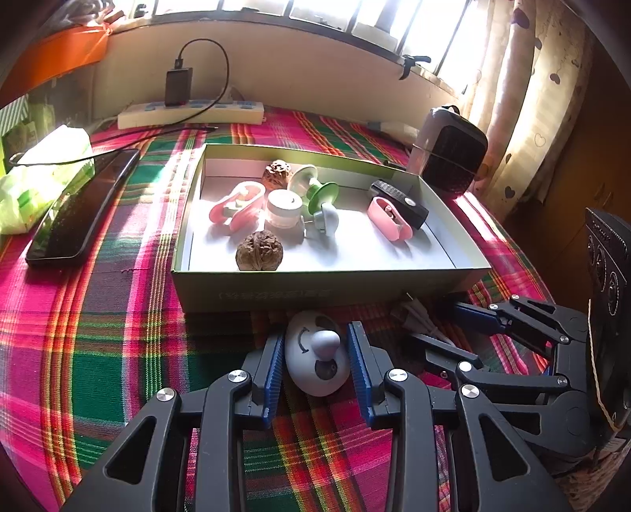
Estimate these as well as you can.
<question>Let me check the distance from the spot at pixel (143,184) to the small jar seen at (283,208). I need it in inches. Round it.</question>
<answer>It comes to 6 in.</answer>
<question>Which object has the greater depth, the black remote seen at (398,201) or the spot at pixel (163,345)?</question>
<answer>The farther one is the black remote seen at (398,201).</answer>
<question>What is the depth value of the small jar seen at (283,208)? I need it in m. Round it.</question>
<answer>About 0.17 m from the camera.</answer>
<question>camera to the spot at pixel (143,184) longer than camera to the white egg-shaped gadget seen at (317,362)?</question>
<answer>yep</answer>
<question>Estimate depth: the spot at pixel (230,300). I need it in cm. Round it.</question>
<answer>It's roughly 12 cm from the lens.</answer>
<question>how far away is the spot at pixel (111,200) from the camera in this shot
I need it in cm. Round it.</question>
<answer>Close to 15 cm.</answer>
